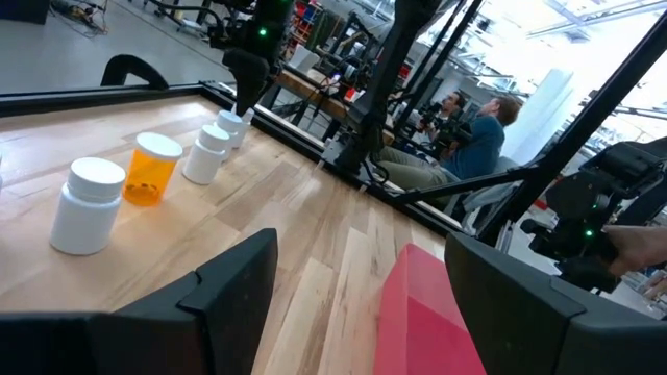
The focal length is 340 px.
> Seen in this image, does the gripper lie left or right of the white bottle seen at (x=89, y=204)?
Right.
> For horizontal centring in the photo, must the white cap seen at (x=158, y=146) travel left or right?
Right.
> Moving the white cap seen at (x=158, y=146) toward the white bottle: up or down, as seen in the picture?
Down.
